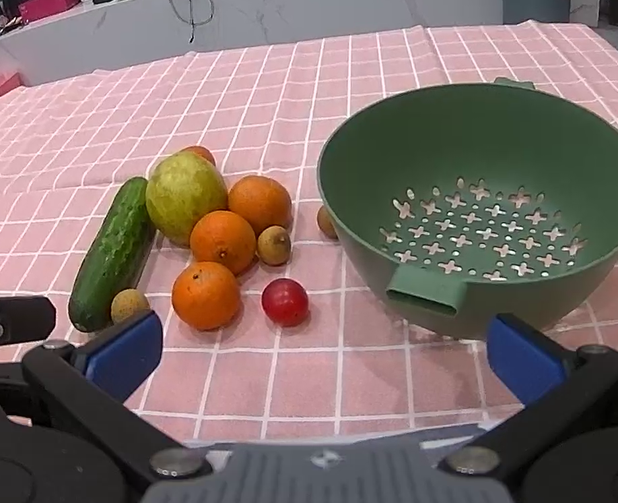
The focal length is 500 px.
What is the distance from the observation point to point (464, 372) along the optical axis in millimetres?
241

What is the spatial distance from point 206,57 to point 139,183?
1.228 ft

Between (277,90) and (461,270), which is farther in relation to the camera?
(277,90)

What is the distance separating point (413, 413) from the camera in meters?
0.230

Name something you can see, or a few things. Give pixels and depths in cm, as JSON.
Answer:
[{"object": "empty green colander", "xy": [483, 214], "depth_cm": 31.4}, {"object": "large green guava", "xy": [186, 197], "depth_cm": 32.1}, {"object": "red tomato", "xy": [285, 300], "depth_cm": 27.4}, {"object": "cucumber", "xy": [112, 255], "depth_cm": 32.1}]

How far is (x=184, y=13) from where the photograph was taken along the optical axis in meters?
1.661

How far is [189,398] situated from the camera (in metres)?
0.261

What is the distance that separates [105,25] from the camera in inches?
66.91

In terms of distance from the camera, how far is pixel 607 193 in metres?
0.260

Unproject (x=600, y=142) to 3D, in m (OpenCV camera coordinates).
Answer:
(0.181, -0.064, 0.270)

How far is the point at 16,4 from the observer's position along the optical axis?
1.886 meters

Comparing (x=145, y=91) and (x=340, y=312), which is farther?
(x=145, y=91)

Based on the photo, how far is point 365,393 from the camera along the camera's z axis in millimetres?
247

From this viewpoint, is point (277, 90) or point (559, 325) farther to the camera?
point (277, 90)

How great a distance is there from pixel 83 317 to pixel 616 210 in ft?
1.055

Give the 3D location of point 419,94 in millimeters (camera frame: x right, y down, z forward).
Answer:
(74, -105, 322)

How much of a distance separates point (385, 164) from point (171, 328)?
6.71 inches

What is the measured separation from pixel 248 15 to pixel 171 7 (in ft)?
0.970
